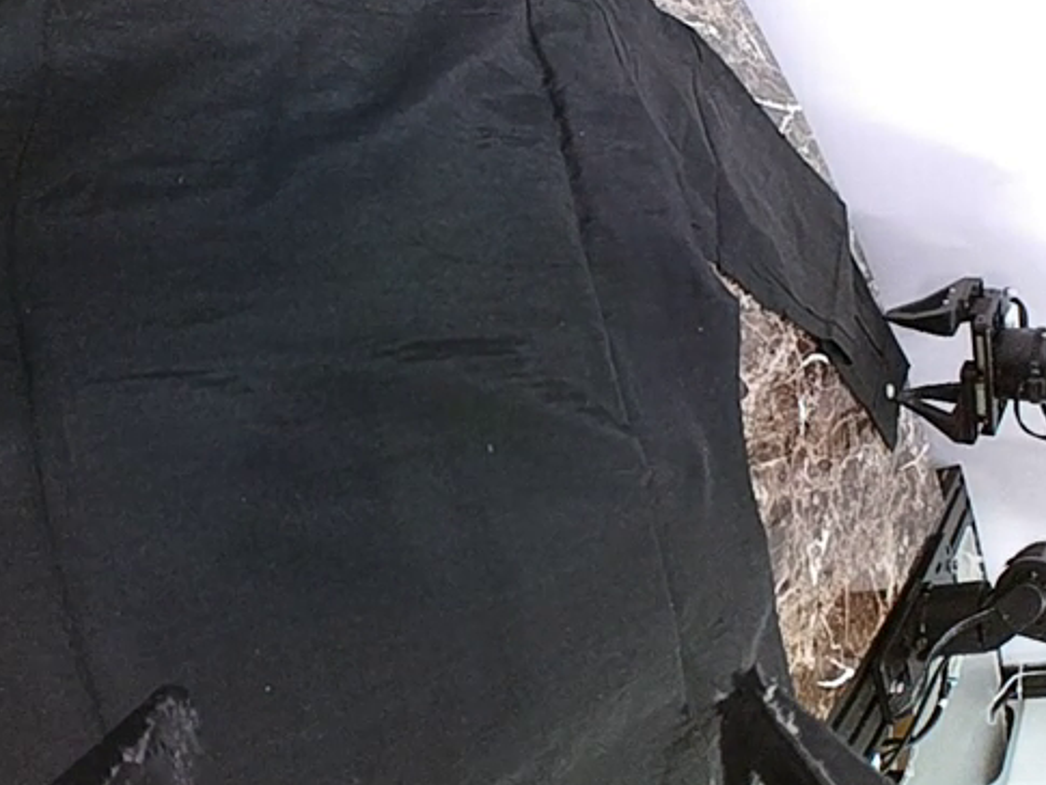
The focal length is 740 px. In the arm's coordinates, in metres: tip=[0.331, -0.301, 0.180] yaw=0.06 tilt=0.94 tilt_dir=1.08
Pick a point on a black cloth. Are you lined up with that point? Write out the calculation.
Black cloth: pixel (262, 201)
Where the gripper would land if lowered straight down: (177, 636)
Offset right in the picture: about 0.019 m
Offset up in the picture: about 0.159 m
Picture right, in the arm's axes = (cos(yaw), sin(yaw)) = (cos(0.06), sin(0.06)) = (0.998, 0.060)
Picture up, in the arm's axes = (-sin(yaw), cos(yaw)) = (-0.060, 0.998)
Move = offset right * picture right + offset up * picture up = 0.019 * (0.998, 0.060) + 0.159 * (-0.060, 0.998) = (0.009, 0.160) m
New position = tip + move = (0.331, -0.301) + (0.009, 0.160) = (0.340, -0.141) m
Distance to move = sqrt(0.009^2 + 0.160^2) = 0.160 m
Lined up (within 0.02 m)? 0.160 >= 0.02, so no
